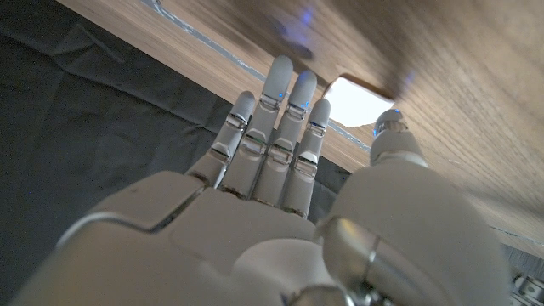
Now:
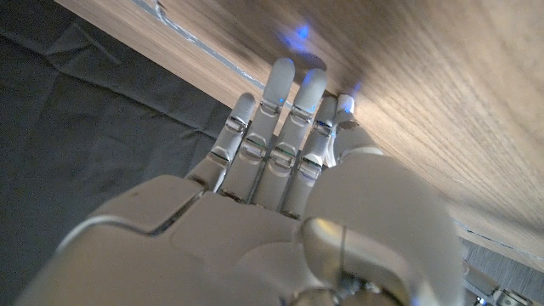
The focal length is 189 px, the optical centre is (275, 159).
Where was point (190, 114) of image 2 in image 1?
[192, 110]
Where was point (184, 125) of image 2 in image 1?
[186, 121]
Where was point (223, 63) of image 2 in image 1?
[220, 53]
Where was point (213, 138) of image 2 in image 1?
[215, 135]
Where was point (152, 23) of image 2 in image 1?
[150, 16]
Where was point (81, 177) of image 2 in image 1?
[87, 173]
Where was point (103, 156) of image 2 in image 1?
[108, 153]
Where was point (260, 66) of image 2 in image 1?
[255, 53]
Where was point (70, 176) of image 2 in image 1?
[77, 173]
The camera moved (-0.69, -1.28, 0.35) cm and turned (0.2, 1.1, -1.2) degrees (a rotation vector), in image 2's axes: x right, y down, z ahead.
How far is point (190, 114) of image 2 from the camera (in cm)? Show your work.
In image 1: (192, 110)
Lens distortion: small
Without the rotation = (192, 110) rotated by (-0.2, -1.1, 1.2) degrees = (189, 109)
Disparity in y = 109 - 114 = -5 px, too small to triangulate
Depth ≈ 46.4 cm
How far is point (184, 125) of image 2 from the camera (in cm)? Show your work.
In image 1: (186, 121)
Lens distortion: small
Without the rotation = (186, 121) rotated by (-0.2, -1.1, 1.2) degrees = (182, 119)
Disparity in y = 119 - 125 = -6 px, too small to triangulate
Depth ≈ 46.2 cm
